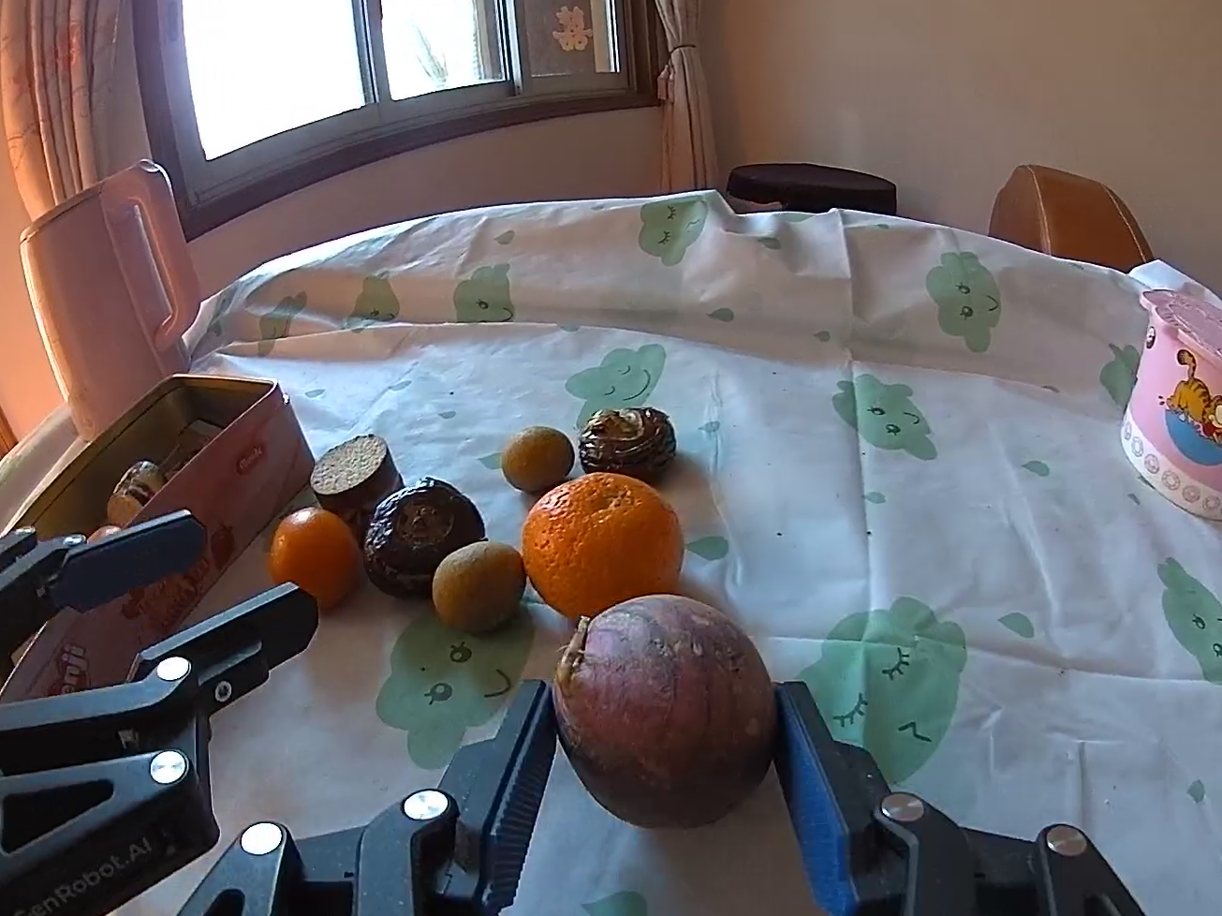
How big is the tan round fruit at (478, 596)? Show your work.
True size ≈ 2.6 cm
Opposite edges: (478, 541), (478, 632)
Size in the image = 632 − 541 = 91 px
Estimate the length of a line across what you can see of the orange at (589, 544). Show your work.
True size ≈ 4.4 cm
Opposite edges: (524, 564), (677, 519)
Size in the image = √((677 − 524)² + (564 − 519)²) = 159 px
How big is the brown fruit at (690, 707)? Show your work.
True size ≈ 4.1 cm
Opposite edges: (559, 729), (773, 694)
Size in the image = √((773 − 559)² + (729 − 694)²) = 217 px
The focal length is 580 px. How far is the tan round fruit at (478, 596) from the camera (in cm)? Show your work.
Distance = focal length × true size ÷ size in the image = 580 × 2.6 ÷ 91 = 16.6 cm
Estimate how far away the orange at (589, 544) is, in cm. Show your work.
Distance = focal length × true size ÷ size in the image = 580 × 4.4 ÷ 159 = 16.1 cm
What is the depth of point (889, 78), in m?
1.52
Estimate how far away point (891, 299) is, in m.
0.27
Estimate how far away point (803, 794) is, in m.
0.09
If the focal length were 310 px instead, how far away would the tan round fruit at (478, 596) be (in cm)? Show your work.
Distance = focal length × true size ÷ size in the image = 310 × 2.6 ÷ 91 = 8.9 cm
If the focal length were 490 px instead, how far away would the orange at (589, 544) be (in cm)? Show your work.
Distance = focal length × true size ÷ size in the image = 490 × 4.4 ÷ 159 = 13.6 cm
